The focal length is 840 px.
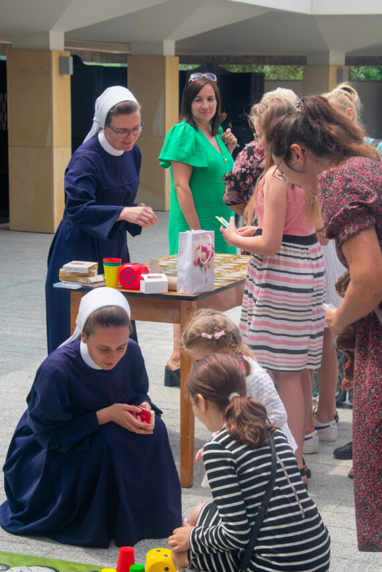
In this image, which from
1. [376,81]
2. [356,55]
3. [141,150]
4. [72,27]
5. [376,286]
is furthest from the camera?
[376,81]

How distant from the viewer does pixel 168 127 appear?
1519 centimetres

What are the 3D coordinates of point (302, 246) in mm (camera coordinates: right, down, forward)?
(509, -181, 3834)

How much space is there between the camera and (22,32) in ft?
40.9

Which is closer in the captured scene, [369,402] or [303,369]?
[369,402]

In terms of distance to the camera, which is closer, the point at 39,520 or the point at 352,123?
the point at 352,123

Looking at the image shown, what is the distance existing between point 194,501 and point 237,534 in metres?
1.39

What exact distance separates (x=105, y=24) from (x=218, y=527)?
1267 centimetres

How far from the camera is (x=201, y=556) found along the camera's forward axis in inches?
102

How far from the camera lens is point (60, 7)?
11.6m

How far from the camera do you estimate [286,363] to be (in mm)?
3831

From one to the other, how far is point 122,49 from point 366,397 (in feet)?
48.2

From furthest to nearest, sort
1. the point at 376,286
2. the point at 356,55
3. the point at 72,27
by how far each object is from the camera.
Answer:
the point at 356,55 → the point at 72,27 → the point at 376,286

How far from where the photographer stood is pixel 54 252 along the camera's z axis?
14.8 feet

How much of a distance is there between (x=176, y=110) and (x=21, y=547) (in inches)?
503

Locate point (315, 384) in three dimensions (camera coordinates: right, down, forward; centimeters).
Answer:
(78, 62, 529)

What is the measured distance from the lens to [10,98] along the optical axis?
502 inches

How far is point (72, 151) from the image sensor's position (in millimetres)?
16361

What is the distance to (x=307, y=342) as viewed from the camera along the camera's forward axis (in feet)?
12.7

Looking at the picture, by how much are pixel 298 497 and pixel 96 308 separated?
125 cm

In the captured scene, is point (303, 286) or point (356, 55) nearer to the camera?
point (303, 286)

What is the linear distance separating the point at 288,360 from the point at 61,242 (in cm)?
142

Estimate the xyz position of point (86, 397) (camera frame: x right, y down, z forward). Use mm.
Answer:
(-431, 465, 3500)
